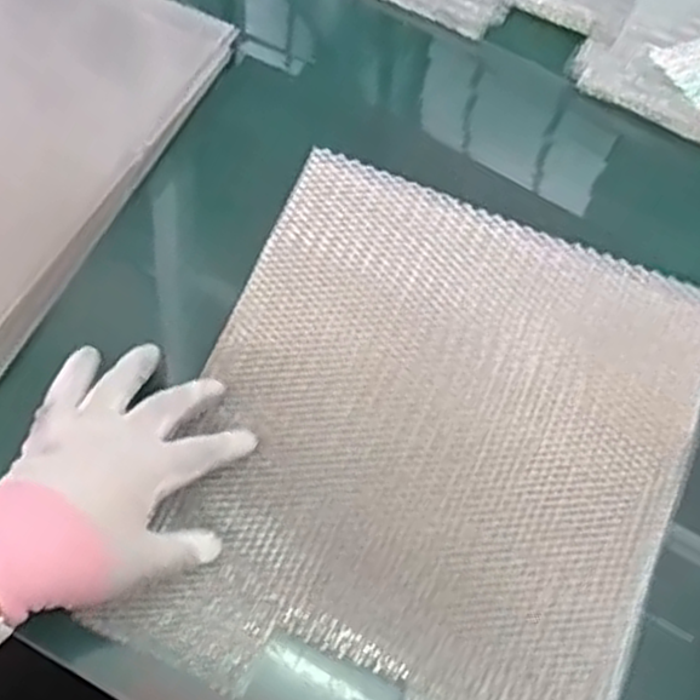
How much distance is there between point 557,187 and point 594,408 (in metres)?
0.827

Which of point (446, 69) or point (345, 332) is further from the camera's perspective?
point (446, 69)

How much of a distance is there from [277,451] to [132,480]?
0.329 ft

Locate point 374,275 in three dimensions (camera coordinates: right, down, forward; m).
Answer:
(0.013, -0.043, 0.593)

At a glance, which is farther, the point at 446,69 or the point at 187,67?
the point at 446,69

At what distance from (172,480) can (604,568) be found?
0.240 m

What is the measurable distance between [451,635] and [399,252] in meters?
0.234

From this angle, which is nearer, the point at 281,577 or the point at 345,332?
the point at 281,577

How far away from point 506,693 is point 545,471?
0.128 meters

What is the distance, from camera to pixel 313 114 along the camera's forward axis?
104.5cm

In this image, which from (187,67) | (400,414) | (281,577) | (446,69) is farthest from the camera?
(446,69)

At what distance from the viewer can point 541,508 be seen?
0.541 meters

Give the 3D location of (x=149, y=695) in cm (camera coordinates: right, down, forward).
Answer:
(-11.6, 20.1, 52.1)

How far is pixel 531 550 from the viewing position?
52.9 cm

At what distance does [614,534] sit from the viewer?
0.532 m

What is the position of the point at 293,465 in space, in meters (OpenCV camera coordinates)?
(-0.033, 0.067, 0.535)

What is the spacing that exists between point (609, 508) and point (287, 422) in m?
0.186

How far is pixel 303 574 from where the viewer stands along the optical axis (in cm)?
50.6

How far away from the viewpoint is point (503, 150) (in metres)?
1.321

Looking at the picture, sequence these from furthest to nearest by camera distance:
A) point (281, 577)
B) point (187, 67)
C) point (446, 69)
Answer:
1. point (446, 69)
2. point (187, 67)
3. point (281, 577)

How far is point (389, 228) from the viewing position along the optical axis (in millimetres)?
604

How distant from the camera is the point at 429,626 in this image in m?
0.505

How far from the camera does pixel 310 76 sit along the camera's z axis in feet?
3.370
